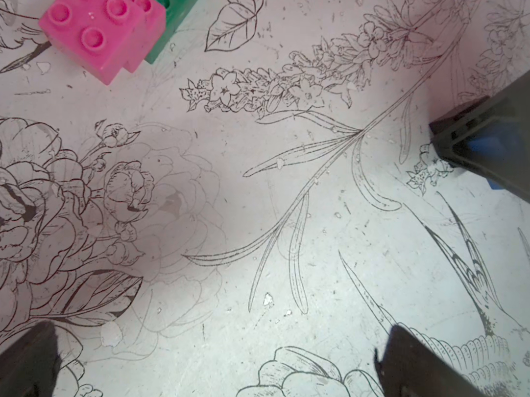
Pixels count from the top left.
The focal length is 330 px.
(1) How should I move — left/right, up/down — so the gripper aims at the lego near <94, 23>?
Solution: 53 mm left, then 72 mm up.
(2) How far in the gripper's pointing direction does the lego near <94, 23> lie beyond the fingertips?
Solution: 84 mm.
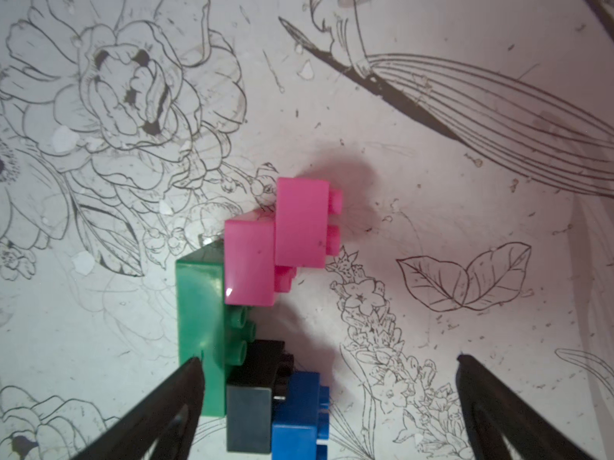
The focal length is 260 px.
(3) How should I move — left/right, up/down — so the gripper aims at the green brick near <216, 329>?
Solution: 46 mm left, then 6 mm up.
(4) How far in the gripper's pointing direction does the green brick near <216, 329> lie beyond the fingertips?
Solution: 13 mm.
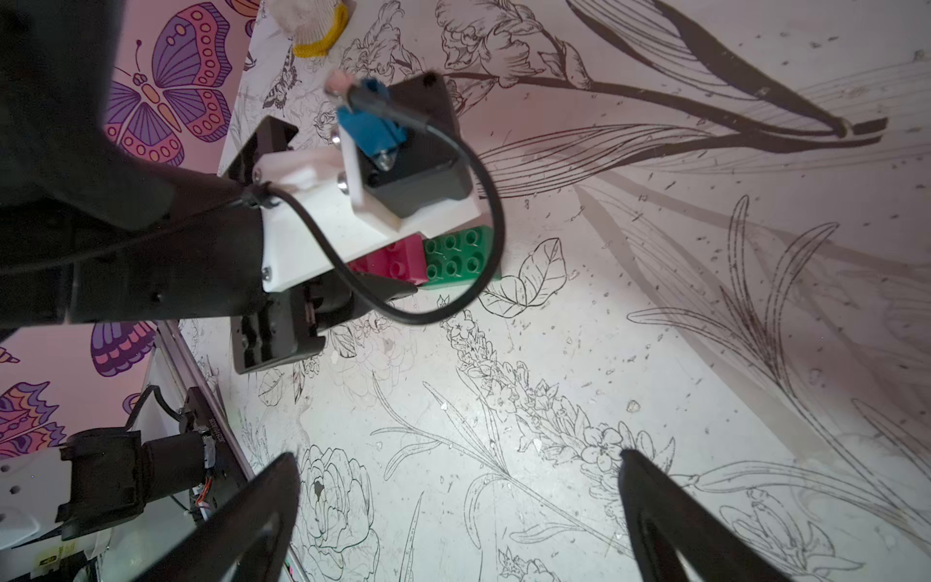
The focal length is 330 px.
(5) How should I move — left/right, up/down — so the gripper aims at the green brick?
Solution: 2 mm left, then 9 mm up.
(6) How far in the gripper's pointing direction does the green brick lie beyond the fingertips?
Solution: 138 mm.
